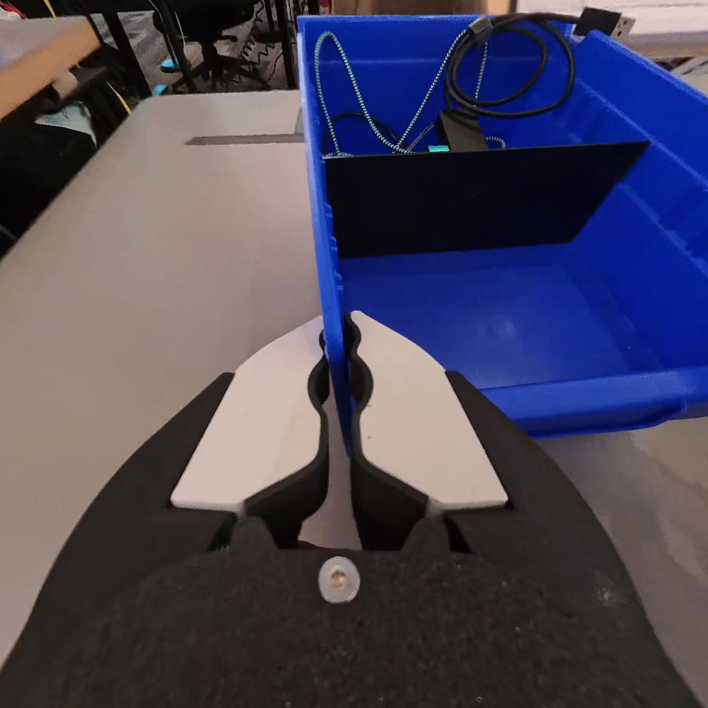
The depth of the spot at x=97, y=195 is 0.394 meters.
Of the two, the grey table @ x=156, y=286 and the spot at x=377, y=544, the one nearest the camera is the spot at x=377, y=544.
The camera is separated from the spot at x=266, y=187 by 0.394 meters.
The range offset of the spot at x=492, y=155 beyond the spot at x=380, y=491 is 0.124 meters.
